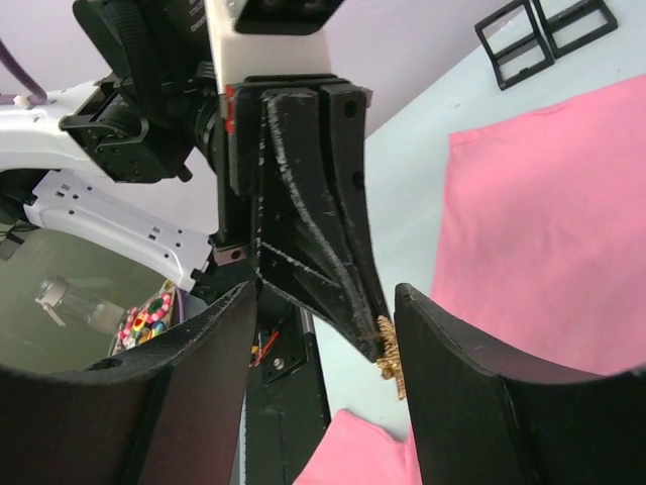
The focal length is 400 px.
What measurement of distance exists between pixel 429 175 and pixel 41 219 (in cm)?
47.0

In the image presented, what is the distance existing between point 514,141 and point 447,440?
18.15 inches

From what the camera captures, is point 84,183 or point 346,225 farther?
point 84,183

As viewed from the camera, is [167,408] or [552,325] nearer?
[167,408]

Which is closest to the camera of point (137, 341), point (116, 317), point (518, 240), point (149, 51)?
point (149, 51)

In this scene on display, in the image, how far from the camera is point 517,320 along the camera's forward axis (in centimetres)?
34.5

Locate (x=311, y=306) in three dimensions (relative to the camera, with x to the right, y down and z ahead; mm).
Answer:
(-8, 31, 200)

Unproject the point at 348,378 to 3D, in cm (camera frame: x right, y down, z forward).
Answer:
(2.3, 14.7, 43.6)

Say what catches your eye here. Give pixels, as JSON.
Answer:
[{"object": "brooch", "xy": [393, 354]}]

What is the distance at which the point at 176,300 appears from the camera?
79.2cm

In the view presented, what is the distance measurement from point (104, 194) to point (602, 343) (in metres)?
0.51

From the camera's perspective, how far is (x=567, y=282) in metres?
0.34

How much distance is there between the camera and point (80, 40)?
1.947 feet

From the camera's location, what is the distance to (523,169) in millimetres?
435

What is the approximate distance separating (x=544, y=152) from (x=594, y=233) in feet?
0.41

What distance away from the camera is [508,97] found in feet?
1.72

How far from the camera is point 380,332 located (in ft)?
0.57

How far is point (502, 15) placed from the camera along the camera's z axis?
516 millimetres
